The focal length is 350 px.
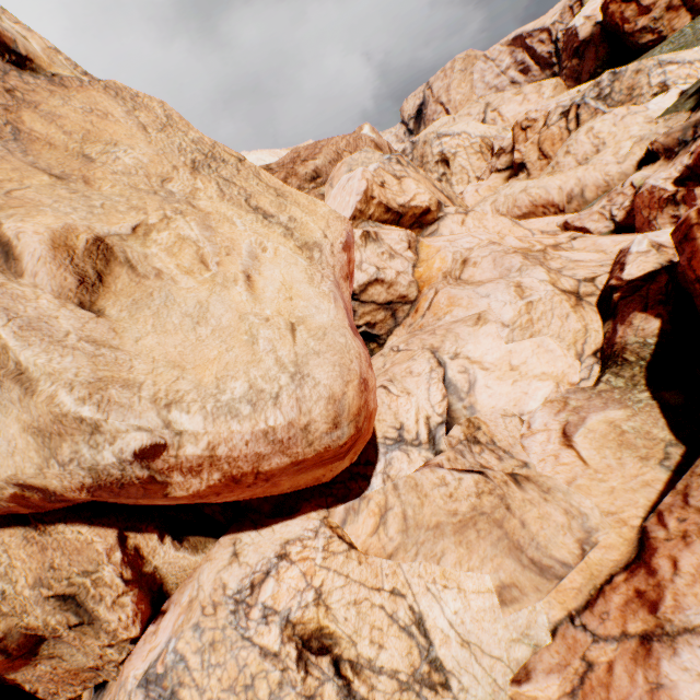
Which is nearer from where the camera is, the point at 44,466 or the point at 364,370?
the point at 44,466

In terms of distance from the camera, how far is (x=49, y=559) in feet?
21.2

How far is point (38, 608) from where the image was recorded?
6.32 meters

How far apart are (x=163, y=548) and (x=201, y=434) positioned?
535 centimetres

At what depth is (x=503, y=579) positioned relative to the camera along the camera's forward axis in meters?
7.43

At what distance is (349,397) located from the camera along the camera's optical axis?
205 inches

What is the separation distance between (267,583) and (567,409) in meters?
8.34

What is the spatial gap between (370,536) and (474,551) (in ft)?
7.37

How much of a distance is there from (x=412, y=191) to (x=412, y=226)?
165cm

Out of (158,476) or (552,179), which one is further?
(552,179)

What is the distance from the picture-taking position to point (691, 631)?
538cm

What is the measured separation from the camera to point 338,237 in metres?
8.91

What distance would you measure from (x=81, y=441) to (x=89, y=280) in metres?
2.77

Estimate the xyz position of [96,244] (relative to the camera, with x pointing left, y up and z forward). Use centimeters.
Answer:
(408, 170, 564)

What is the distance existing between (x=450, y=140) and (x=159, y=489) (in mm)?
56771

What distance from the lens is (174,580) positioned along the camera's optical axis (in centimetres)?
791

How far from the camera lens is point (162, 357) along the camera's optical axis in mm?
4965

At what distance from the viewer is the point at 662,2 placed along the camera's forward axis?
5050cm

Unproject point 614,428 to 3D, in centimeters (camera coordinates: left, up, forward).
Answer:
(-629, -186, 833)

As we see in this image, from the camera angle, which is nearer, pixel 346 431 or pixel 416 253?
pixel 346 431

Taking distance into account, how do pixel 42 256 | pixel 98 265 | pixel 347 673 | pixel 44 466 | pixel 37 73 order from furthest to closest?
pixel 37 73, pixel 347 673, pixel 98 265, pixel 42 256, pixel 44 466

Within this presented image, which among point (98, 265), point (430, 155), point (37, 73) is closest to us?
point (98, 265)

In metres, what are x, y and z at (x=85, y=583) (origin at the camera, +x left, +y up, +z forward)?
(4.92, -4.35, 6.52)
